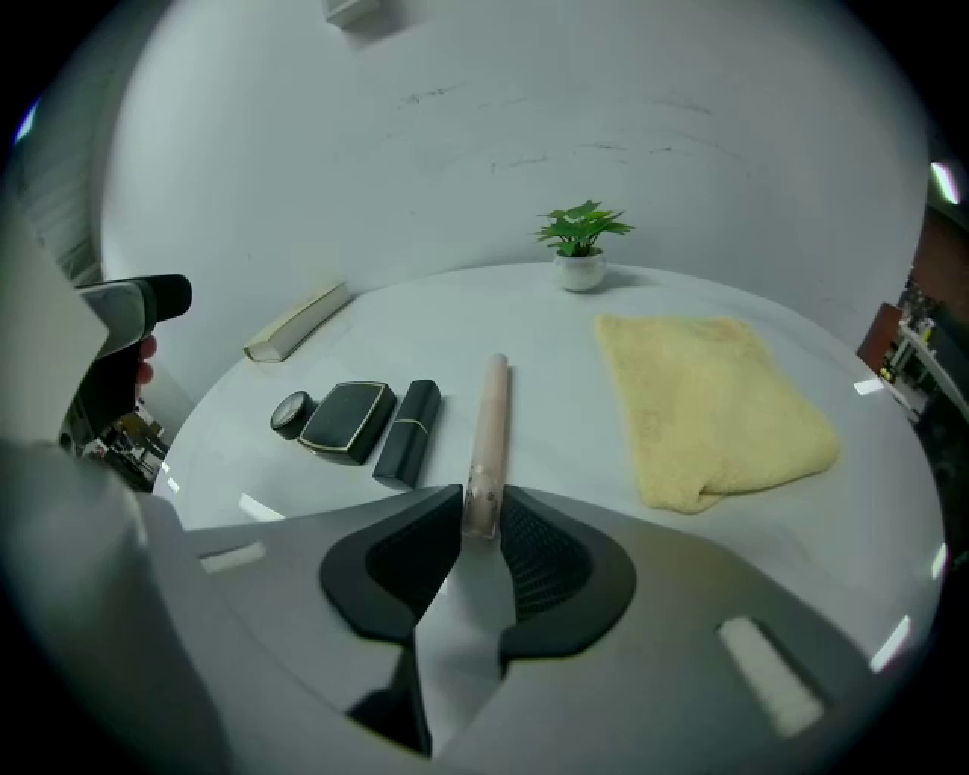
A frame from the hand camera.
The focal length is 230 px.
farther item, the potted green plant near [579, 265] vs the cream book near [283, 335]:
The cream book.
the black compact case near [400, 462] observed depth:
120 millimeters.
